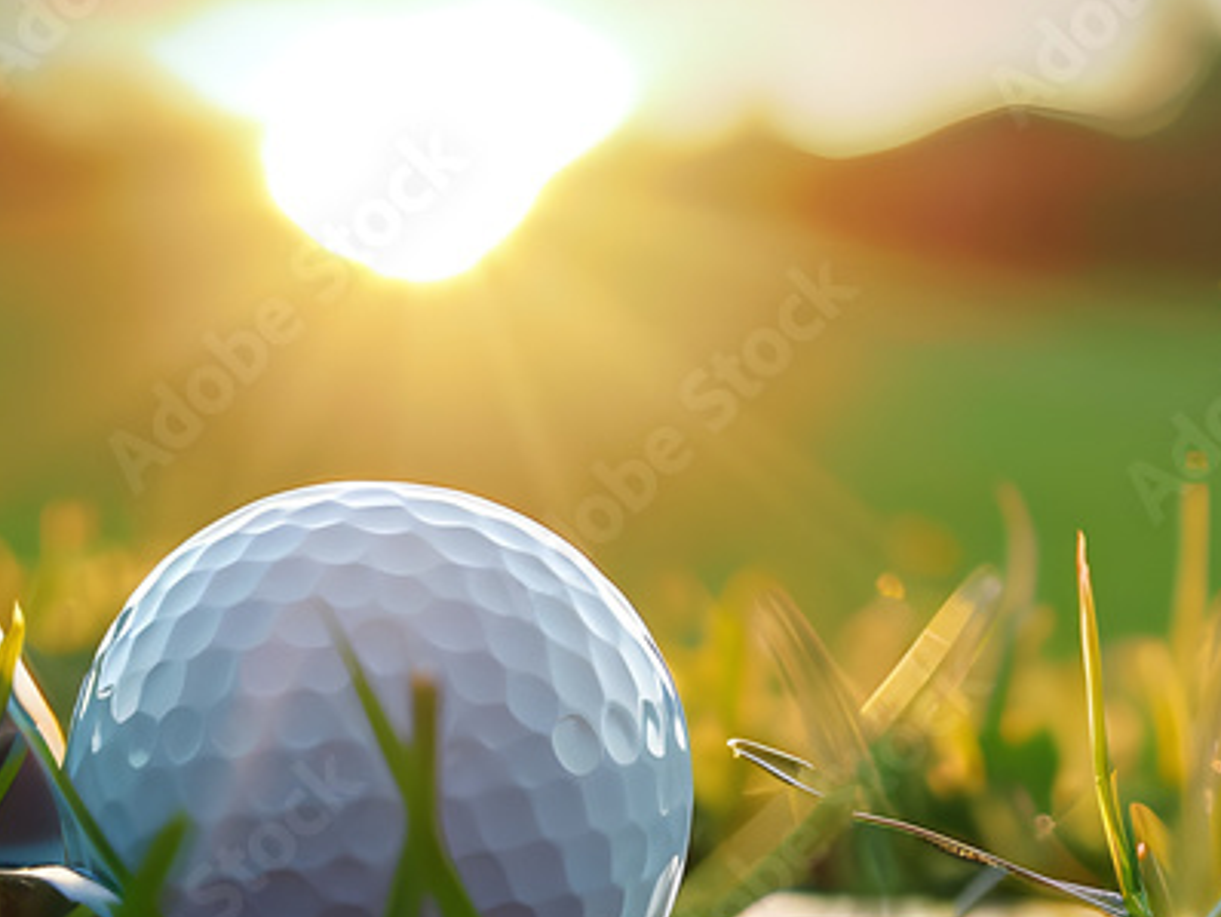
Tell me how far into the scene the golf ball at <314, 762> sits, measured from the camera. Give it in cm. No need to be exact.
20 centimetres

